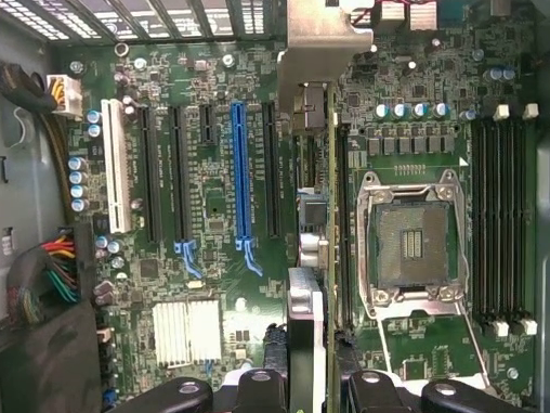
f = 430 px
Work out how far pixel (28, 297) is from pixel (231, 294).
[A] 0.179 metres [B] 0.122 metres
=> B
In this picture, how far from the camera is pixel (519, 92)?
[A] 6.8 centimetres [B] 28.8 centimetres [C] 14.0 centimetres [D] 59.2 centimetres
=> B
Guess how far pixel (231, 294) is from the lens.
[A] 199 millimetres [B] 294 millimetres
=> B
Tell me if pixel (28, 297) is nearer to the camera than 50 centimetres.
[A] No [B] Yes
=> B
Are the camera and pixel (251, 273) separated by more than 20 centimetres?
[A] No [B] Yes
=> B
